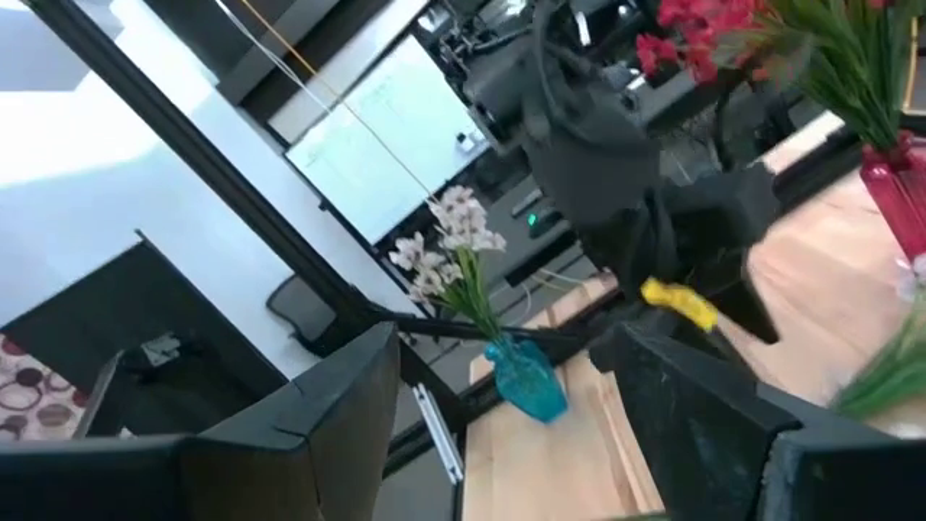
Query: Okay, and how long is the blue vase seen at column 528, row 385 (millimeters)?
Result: 135mm.
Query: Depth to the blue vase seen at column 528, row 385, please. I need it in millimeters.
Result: The camera is 611mm from the blue vase seen at column 528, row 385.
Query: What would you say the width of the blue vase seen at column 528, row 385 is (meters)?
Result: Something like 0.079m.
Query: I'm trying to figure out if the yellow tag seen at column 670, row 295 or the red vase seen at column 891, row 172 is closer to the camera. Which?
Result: The closer one is the yellow tag.
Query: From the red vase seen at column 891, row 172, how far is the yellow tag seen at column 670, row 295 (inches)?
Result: approx 11.2in
